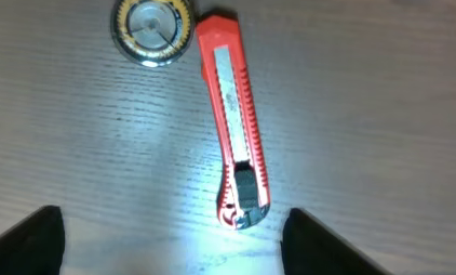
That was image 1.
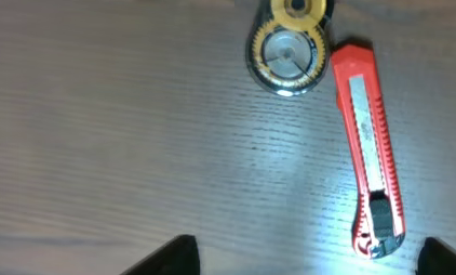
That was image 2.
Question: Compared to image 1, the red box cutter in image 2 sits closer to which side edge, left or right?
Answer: right

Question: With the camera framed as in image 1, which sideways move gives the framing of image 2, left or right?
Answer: left

